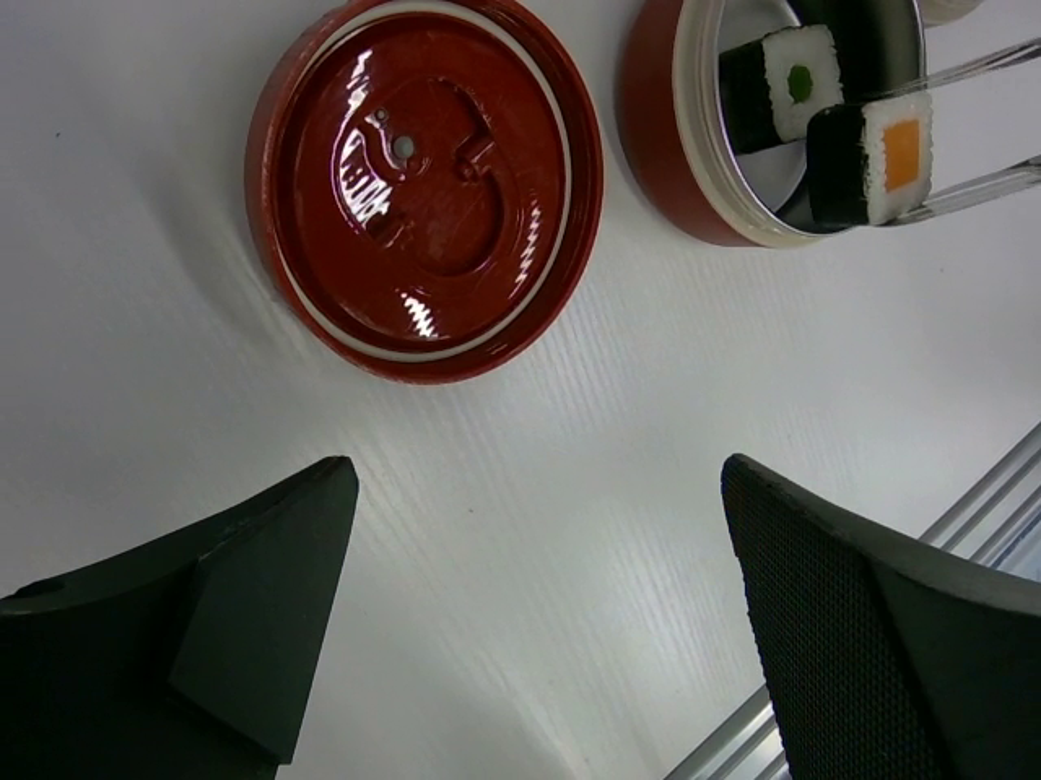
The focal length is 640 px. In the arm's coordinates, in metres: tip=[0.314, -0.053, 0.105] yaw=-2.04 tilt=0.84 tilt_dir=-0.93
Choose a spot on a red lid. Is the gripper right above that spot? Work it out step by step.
Red lid: pixel (425, 169)
Where the gripper would land: (423, 413)
Error right in the picture ~ -0.004 m
Error up in the picture ~ 0.080 m
Picture right, in the arm's axes = (cos(yaw), sin(yaw)) = (cos(-2.04), sin(-2.04)) = (-0.452, -0.892)
Picture up, in the arm's axes = (-sin(yaw), cos(yaw)) = (0.892, -0.452)
Move = error right * picture right + error up * picture up = -0.004 * (-0.452, -0.892) + 0.080 * (0.892, -0.452) = (0.073, -0.033) m
Goal = tip + move = (0.314, -0.053) + (0.073, -0.033) = (0.387, -0.086) m
Distance to move = sqrt(0.073**2 + (-0.033)**2) = 0.080 m
Lined up (within 0.02 m)? 0.080 >= 0.02, so no
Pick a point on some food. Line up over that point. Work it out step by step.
Food: pixel (778, 80)
Where the gripper would land: (423, 413)
Error right in the picture ~ 0.133 m
Error up in the picture ~ 0.124 m
Picture right, in the arm's axes = (cos(yaw), sin(yaw)) = (cos(-2.04), sin(-2.04)) = (-0.452, -0.892)
Picture up, in the arm's axes = (-sin(yaw), cos(yaw)) = (0.892, -0.452)
Move = error right * picture right + error up * picture up = 0.133 * (-0.452, -0.892) + 0.124 * (0.892, -0.452) = (0.050, -0.175) m
Goal = tip + move = (0.314, -0.053) + (0.050, -0.175) = (0.364, -0.228) m
Distance to move = sqrt(0.050**2 + (-0.175)**2) = 0.182 m
Lined up already (within 0.02 m)? 0.182 >= 0.02, so no
